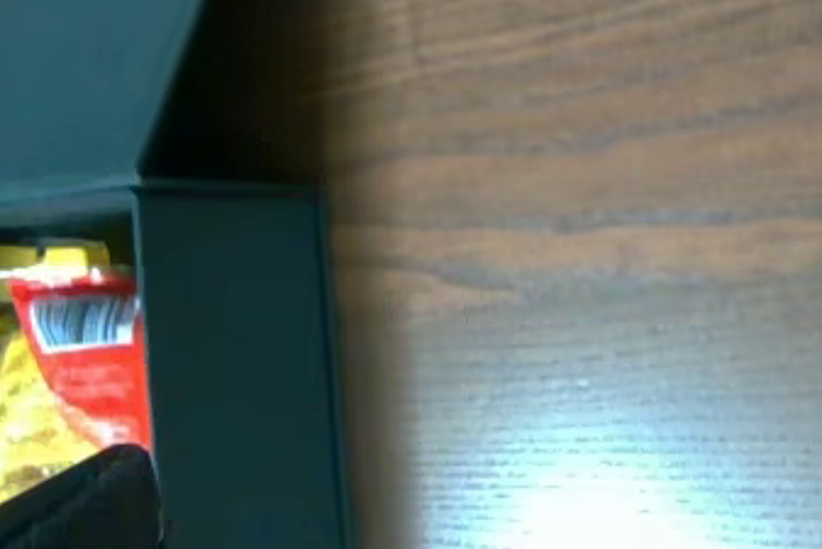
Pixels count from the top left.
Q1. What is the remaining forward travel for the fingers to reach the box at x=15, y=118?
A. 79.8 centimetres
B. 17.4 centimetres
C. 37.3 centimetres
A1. B

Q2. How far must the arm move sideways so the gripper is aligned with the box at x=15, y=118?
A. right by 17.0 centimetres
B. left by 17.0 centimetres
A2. B

